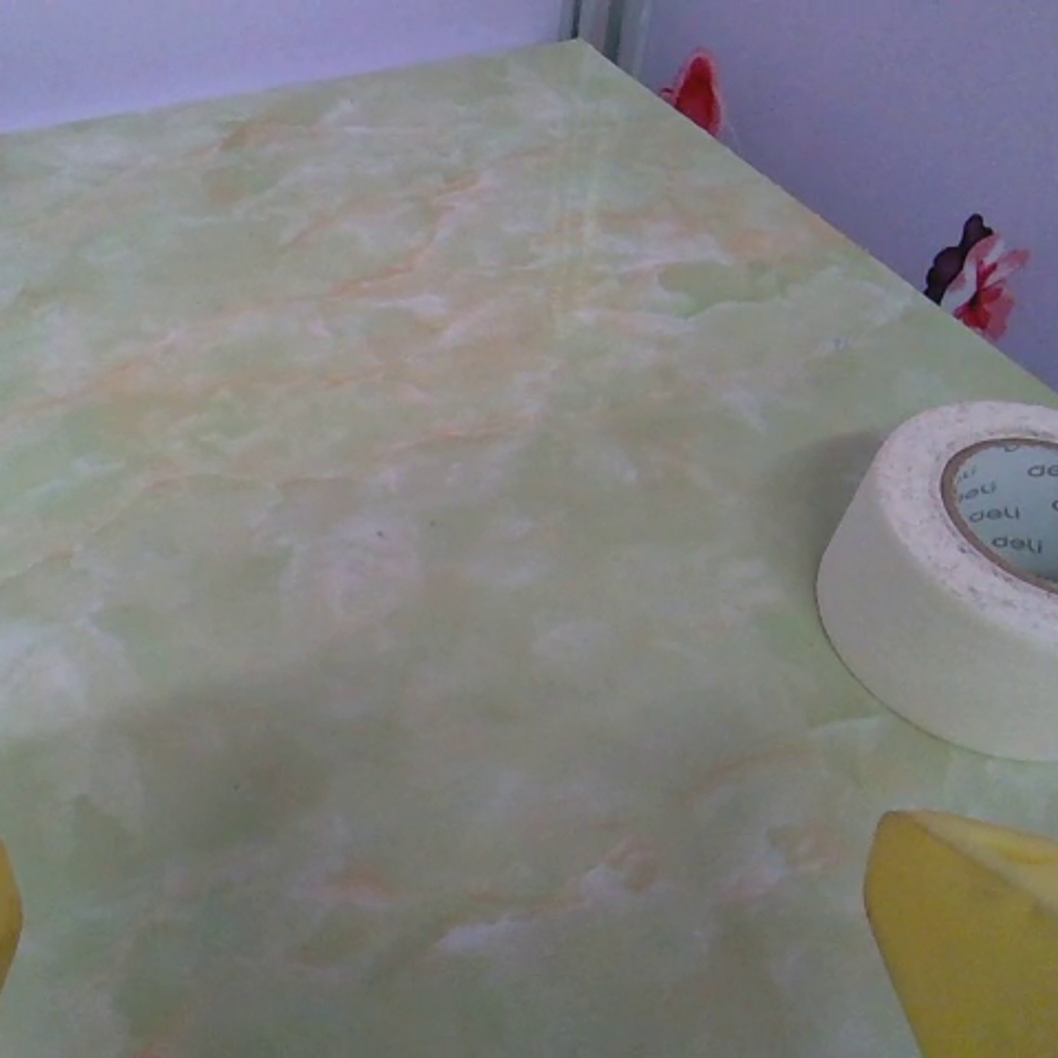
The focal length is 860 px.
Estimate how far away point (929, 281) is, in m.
0.318
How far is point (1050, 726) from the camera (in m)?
0.158
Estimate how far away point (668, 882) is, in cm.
15.3
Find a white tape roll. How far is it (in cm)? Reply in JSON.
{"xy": [973, 560], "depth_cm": 15.4}
